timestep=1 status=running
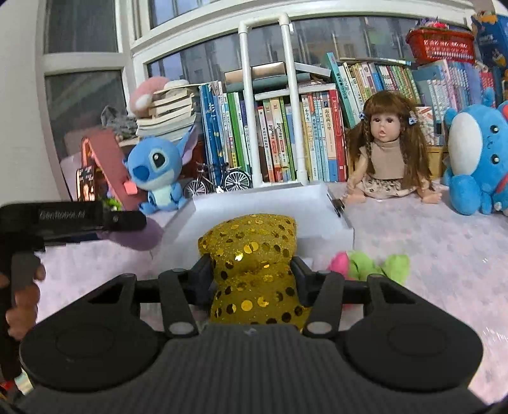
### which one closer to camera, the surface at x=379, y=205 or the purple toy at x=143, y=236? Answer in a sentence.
The purple toy at x=143, y=236 is closer to the camera.

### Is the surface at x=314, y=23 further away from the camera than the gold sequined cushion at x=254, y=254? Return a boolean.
True

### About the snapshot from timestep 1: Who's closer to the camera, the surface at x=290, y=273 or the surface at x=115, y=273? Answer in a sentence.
I'd say the surface at x=290, y=273.

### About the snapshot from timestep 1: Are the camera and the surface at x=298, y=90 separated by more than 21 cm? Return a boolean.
True

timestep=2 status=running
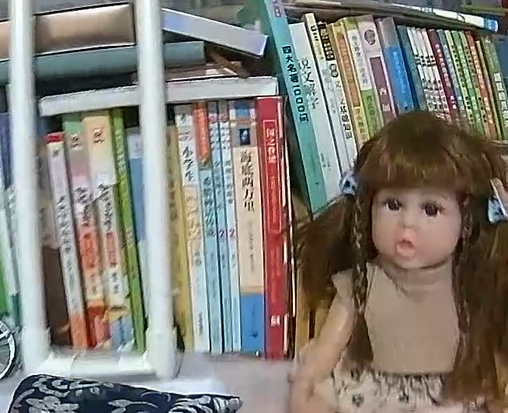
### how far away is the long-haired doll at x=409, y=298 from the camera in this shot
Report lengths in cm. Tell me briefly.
Somewhere near 40.0 cm.

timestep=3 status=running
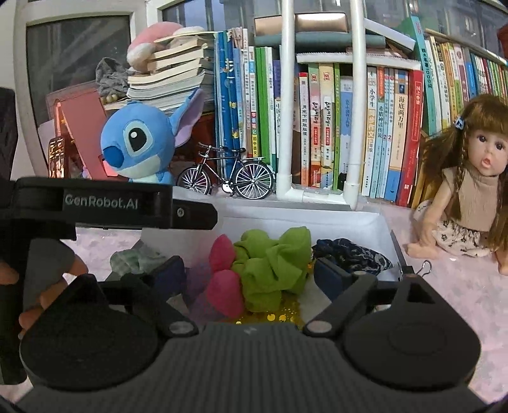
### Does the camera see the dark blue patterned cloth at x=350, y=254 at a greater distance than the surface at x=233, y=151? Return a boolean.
False

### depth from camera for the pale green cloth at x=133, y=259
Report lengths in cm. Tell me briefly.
19.5 cm.

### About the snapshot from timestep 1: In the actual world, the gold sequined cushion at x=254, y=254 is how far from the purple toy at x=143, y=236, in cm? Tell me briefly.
Around 11.6 cm.

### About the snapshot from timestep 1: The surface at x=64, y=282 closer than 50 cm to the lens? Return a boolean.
True

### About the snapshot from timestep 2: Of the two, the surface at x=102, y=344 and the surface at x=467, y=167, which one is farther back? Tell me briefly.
Probably the surface at x=102, y=344.

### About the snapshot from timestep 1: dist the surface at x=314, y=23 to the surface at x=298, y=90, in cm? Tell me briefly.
39.5 cm

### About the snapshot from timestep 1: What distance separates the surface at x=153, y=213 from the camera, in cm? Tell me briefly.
Roughly 55.5 cm from the viewpoint.

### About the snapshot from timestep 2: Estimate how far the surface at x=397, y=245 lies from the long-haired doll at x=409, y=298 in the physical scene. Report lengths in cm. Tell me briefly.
Approximately 4.5 cm.

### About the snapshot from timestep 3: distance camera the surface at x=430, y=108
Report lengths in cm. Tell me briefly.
27.7 cm or so.

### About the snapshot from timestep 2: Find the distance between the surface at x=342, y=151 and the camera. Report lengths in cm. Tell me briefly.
Roughly 52.4 cm.

